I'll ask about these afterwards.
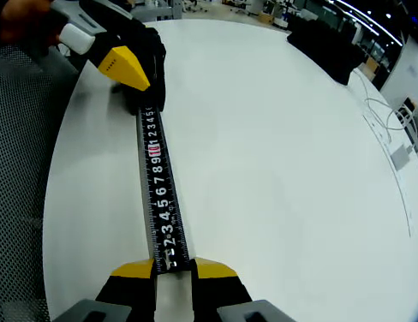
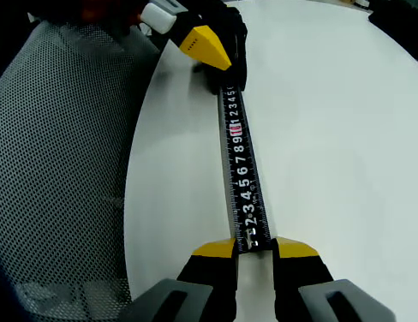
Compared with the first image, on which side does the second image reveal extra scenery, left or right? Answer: left
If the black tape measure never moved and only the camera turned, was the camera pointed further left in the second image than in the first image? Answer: yes
